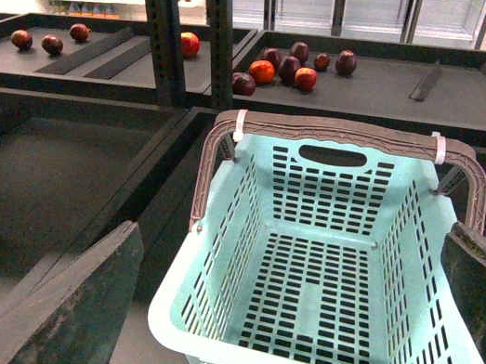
Operator: The basket @ [424, 235] — how far ahead of the fingertips along the approach axis? Give it in mm. A rough figure will do. Write numbers in words.
Robot: Two hundred fifty-two millimetres.
Operator: Please report the up or down distance, in the wrist camera image, between the gripper's pointing line and the basket @ [424, 235]. Give it in mm. A rough figure will do. Write numbers in words.
Robot: Down two hundred thirty-one millimetres.
Operator: Say whether the arm needs to shift left or right to align with the basket @ [424, 235].
Robot: Right.
